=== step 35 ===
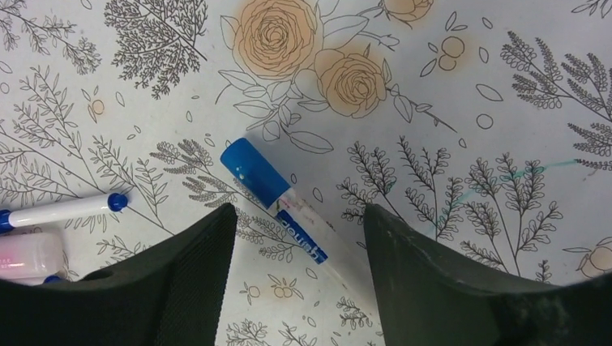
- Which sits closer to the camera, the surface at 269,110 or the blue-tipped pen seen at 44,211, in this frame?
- the surface at 269,110
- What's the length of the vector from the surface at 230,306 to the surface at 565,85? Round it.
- 17 centimetres
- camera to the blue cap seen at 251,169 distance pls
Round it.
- 15 centimetres
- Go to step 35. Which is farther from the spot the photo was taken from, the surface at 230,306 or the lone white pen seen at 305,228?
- the surface at 230,306
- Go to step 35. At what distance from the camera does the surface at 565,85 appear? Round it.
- 13 centimetres
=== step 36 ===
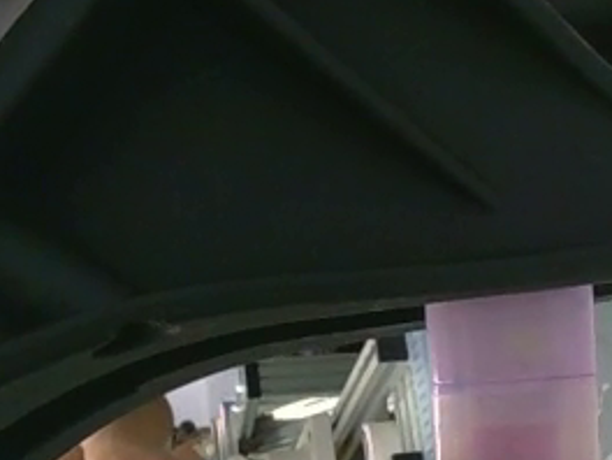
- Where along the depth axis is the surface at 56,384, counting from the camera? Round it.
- 12 centimetres
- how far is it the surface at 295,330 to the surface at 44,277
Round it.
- 4 centimetres
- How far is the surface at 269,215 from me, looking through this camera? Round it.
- 12 centimetres
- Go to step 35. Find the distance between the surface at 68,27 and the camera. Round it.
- 18 centimetres
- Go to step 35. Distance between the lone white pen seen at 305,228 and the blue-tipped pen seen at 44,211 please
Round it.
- 14 centimetres
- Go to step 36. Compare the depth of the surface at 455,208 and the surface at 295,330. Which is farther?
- the surface at 295,330
